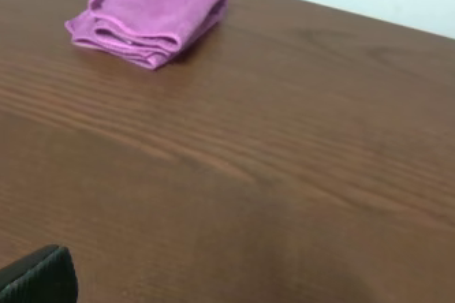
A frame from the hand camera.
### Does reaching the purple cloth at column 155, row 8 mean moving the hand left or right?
left

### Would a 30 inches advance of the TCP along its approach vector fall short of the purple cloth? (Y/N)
N.

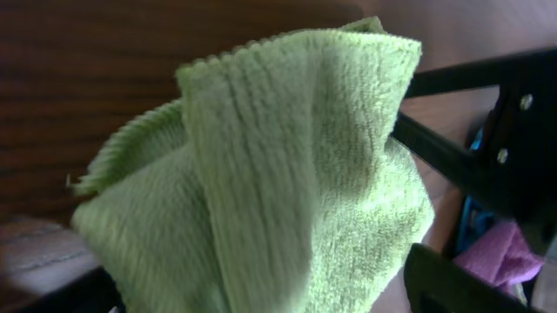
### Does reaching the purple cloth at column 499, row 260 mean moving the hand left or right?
right

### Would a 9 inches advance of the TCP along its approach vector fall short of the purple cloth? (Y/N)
N.

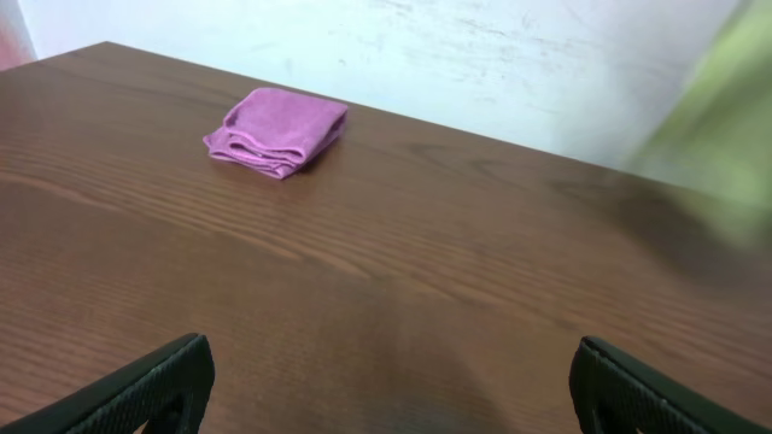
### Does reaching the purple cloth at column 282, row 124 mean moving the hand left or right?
left

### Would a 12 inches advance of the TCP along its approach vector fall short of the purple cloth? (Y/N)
Y.

